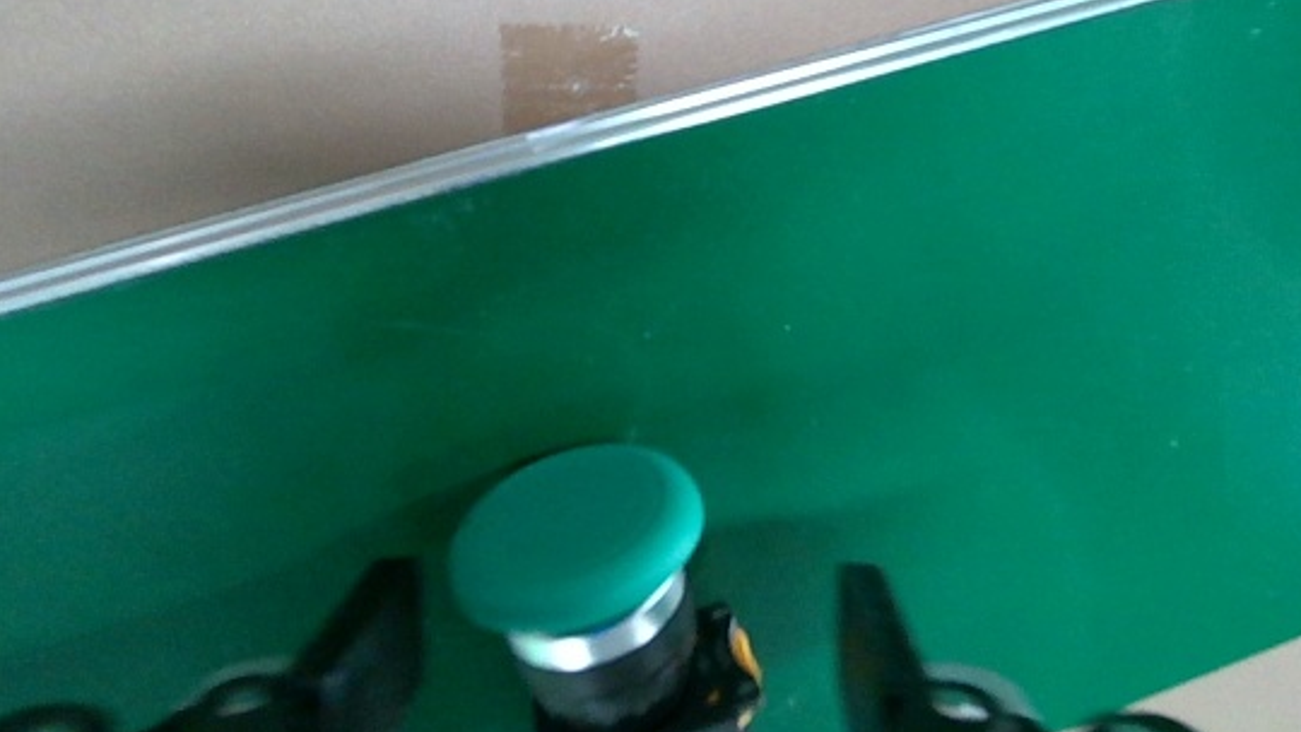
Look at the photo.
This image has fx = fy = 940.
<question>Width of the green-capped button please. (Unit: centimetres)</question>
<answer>3.8 centimetres</answer>
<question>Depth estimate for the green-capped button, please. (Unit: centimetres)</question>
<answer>13.7 centimetres</answer>
